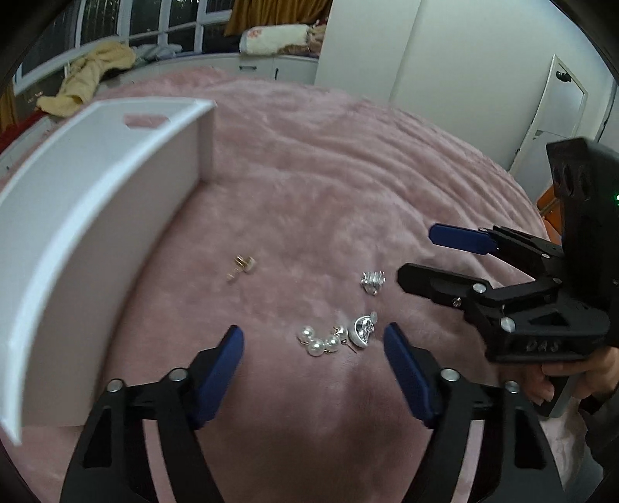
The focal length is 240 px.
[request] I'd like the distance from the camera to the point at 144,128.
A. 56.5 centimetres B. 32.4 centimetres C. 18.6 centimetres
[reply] C. 18.6 centimetres
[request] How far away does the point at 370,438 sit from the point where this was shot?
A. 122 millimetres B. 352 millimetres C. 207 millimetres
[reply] A. 122 millimetres
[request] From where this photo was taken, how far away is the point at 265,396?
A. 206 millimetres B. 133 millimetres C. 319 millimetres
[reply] B. 133 millimetres
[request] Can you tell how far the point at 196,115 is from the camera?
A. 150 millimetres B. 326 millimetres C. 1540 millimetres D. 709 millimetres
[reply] A. 150 millimetres
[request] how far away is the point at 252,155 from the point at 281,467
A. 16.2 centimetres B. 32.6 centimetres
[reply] B. 32.6 centimetres
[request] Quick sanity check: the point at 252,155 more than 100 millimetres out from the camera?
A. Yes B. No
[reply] A. Yes
